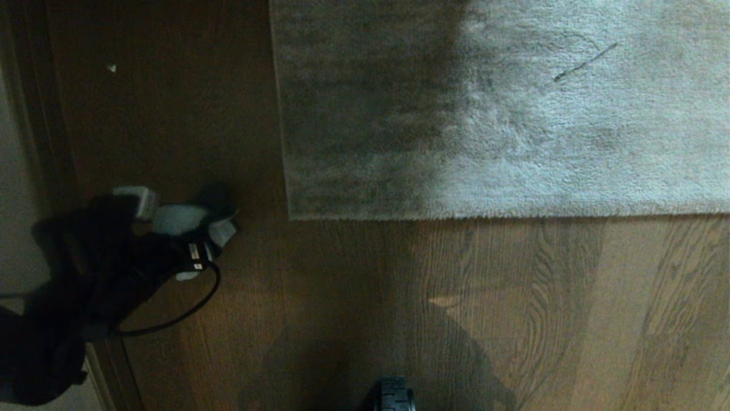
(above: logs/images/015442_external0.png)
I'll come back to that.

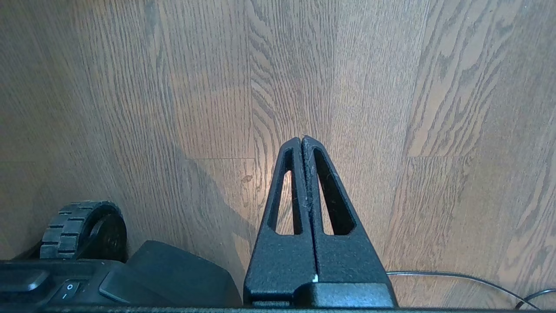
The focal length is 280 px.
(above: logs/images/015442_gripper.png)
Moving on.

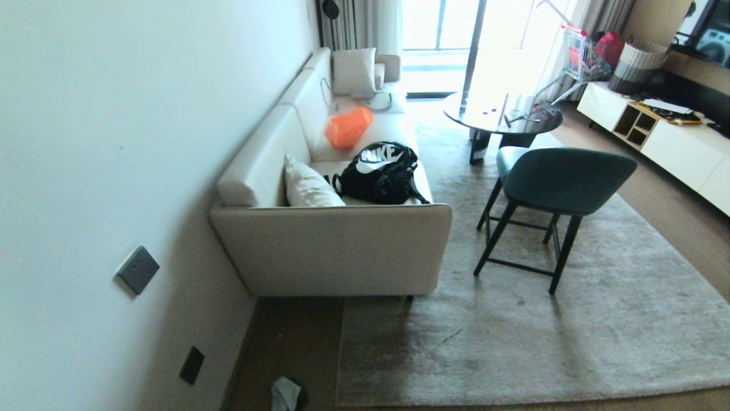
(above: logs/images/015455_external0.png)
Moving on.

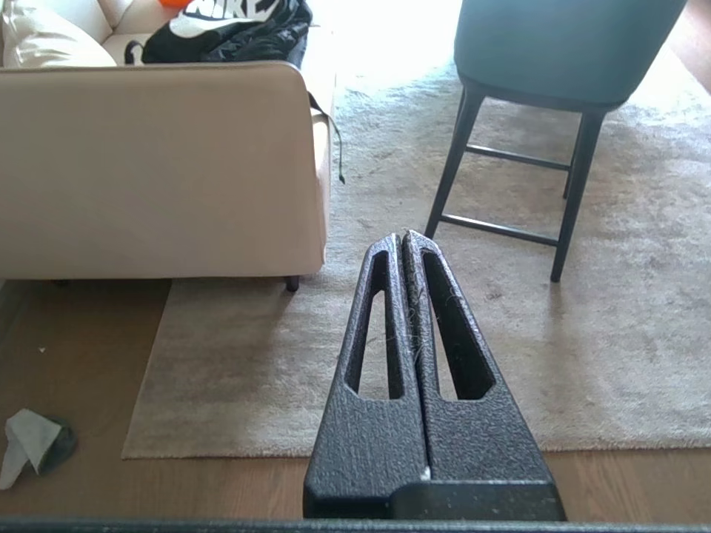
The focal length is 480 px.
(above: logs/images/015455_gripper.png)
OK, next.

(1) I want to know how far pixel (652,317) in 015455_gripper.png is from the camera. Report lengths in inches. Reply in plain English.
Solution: The depth of pixel (652,317) in 015455_gripper.png is 48.4 in.
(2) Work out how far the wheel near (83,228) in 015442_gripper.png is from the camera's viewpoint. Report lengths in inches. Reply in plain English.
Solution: The distance from the camera to the wheel near (83,228) in 015442_gripper.png is 16.5 in.
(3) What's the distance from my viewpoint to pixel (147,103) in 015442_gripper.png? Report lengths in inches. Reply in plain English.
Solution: The estimated depth of pixel (147,103) in 015442_gripper.png from the camera is 17.3 in.
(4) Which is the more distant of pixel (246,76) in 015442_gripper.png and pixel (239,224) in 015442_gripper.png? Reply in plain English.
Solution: When pixel (246,76) in 015442_gripper.png and pixel (239,224) in 015442_gripper.png are compared by camera distance, the farther is pixel (239,224) in 015442_gripper.png.
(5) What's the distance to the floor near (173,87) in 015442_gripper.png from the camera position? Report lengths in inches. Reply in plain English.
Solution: As far as I can tell, the floor near (173,87) in 015442_gripper.png is 16.9 in from the camera.
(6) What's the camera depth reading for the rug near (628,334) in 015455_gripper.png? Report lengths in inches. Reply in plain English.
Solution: The rug near (628,334) in 015455_gripper.png lies at roughly 47.1 in from the camera.
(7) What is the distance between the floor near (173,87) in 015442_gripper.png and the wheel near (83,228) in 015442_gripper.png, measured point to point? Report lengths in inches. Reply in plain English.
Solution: Straight-line distance, the floor near (173,87) in 015442_gripper.png to the wheel near (83,228) in 015442_gripper.png: 9.9 in.
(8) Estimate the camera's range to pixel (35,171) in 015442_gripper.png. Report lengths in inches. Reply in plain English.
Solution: Measured from the camera, pixel (35,171) in 015442_gripper.png is 19.4 in away.
